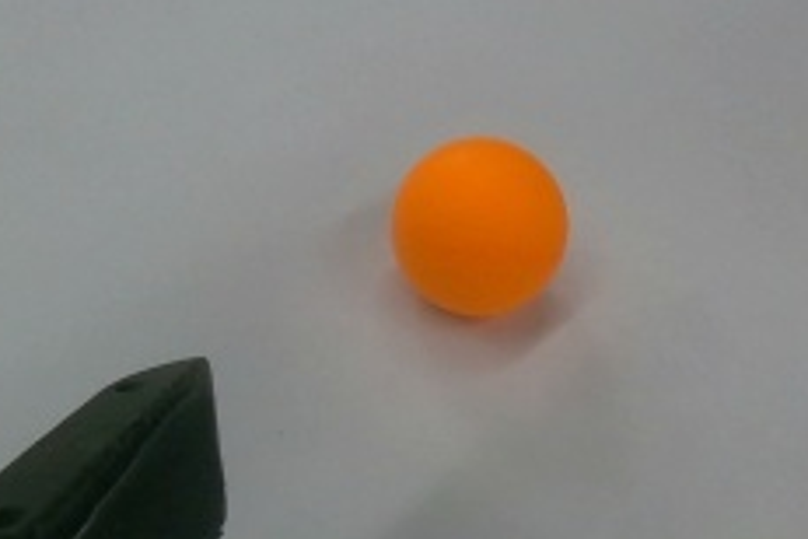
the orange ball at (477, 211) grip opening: 37 mm
